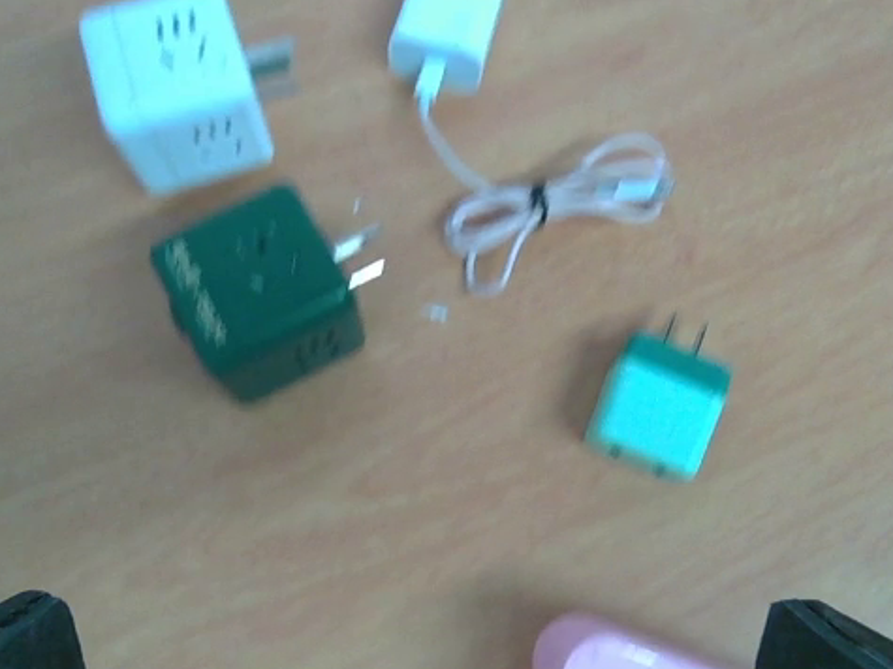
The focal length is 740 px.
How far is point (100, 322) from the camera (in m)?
0.307
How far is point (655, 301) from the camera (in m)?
0.307
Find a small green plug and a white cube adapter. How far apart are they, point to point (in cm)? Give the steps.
Small green plug: pixel (660, 404), depth ≈ 26.7 cm
White cube adapter: pixel (177, 81), depth ≈ 27.2 cm
Gap in the image plane ≈ 21.4 cm
Depth gap = 27.2 - 26.7 = 0.5 cm
Straight-line distance = sqrt(gap in the image plane^2 + depth gap^2) = sqrt(21.4^2 + 0.5^2) = 21.4 cm
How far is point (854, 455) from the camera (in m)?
0.289
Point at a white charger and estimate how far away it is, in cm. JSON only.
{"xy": [446, 25], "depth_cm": 31.4}
